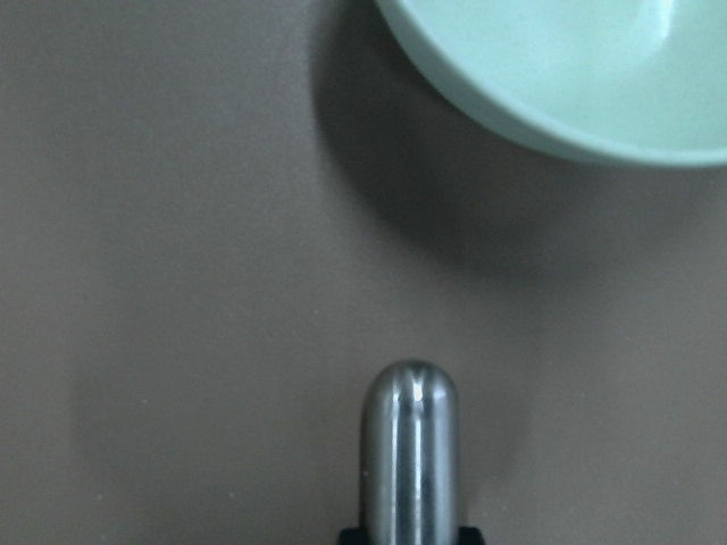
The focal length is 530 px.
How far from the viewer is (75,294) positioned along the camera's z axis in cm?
14.5

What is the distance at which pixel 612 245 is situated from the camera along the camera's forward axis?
0.158 metres

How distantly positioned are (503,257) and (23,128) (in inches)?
5.51

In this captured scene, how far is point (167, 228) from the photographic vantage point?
147 mm

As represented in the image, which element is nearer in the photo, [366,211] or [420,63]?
[420,63]

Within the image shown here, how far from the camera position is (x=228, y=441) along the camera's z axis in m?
0.148

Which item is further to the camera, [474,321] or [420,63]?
[474,321]

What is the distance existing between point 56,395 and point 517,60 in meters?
0.159

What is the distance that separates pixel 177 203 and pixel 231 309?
33 mm

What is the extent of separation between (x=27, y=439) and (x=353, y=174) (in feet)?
0.382

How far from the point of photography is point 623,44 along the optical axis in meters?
0.152

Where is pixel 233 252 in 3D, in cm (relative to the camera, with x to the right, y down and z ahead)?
(-3.7, -0.5, 14.8)

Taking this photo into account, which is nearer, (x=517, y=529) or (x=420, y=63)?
(x=420, y=63)

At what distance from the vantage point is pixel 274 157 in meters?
0.150

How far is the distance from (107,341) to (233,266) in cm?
4.0

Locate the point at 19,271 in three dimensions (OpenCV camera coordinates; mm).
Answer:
(-95, 0, 144)

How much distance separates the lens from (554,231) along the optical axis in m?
0.156

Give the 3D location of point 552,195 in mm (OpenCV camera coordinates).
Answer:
(56, -22, 156)

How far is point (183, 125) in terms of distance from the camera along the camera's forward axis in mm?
148

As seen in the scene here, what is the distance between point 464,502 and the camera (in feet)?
0.500

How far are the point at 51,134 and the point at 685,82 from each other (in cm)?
17.1
